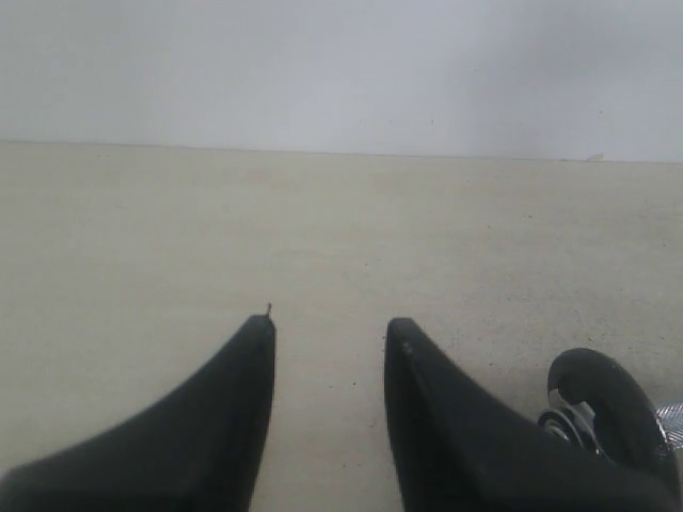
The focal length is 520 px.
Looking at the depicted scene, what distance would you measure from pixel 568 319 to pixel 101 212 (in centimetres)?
43.4

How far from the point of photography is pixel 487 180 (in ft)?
2.03

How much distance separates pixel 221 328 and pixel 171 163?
0.29 meters

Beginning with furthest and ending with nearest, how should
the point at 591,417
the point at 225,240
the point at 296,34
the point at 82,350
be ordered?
the point at 296,34 → the point at 225,240 → the point at 82,350 → the point at 591,417

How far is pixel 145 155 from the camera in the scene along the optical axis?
63.6 cm

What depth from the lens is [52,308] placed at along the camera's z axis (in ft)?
1.32

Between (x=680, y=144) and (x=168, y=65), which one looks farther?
(x=680, y=144)

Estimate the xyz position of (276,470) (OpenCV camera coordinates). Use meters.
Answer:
(-0.035, 0.134, 0.296)

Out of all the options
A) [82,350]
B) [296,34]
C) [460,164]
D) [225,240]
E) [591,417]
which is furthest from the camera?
[460,164]

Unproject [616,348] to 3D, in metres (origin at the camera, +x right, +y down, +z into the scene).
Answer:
(0.205, 0.086, 0.392)

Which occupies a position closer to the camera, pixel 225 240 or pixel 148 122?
pixel 225 240

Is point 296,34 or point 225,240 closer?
point 225,240

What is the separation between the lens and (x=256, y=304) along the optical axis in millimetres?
414

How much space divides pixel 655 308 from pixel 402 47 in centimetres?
36.1

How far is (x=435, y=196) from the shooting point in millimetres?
579

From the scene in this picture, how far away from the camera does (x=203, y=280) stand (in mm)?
437

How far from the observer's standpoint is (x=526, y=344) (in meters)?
0.39

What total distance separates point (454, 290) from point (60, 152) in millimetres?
491

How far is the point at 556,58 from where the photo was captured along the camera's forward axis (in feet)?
1.98

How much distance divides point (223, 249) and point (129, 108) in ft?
0.83

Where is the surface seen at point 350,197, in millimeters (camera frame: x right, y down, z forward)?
(13, -37, 568)

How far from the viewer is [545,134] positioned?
659 mm

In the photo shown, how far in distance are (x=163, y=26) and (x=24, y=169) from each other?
8.77 inches
